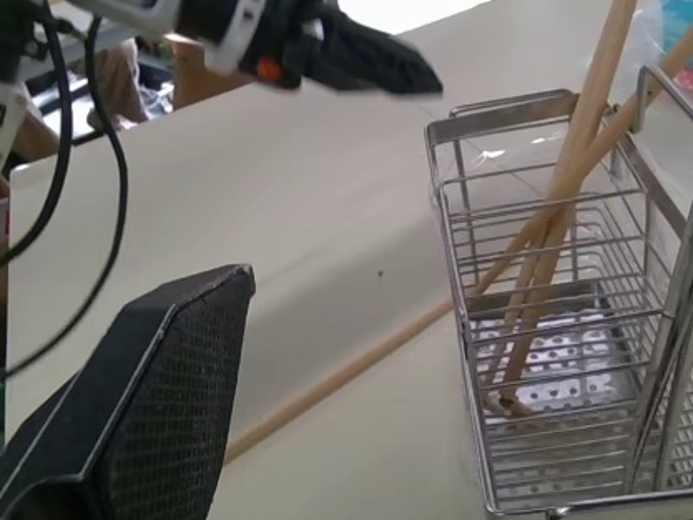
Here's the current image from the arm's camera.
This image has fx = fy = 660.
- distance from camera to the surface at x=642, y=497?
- 13.8 centimetres.
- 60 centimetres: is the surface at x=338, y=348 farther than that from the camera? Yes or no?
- No.
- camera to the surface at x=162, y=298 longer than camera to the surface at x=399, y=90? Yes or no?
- No.
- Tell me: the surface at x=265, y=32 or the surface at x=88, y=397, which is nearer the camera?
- The surface at x=88, y=397.
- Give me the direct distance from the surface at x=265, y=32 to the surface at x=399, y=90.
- 8.3 centimetres.
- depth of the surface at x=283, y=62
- 32.3 centimetres.
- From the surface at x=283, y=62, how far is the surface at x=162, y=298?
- 26.2 centimetres.
